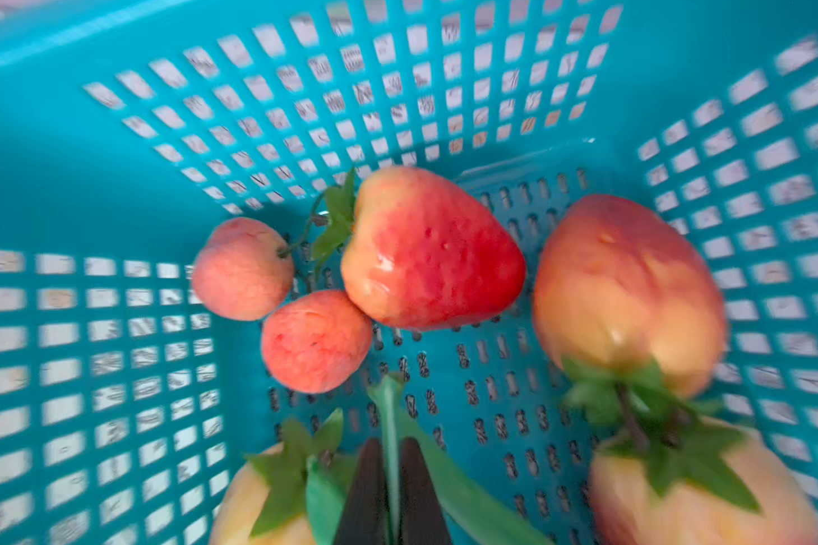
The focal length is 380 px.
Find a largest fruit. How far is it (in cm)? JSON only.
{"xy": [629, 304], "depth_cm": 11.0}
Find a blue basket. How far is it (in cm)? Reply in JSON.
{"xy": [289, 51], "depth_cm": 11.2}
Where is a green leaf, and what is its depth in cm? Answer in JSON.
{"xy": [326, 495], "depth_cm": 12.3}
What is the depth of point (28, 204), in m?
0.12
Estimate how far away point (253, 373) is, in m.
0.18
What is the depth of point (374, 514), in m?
0.07
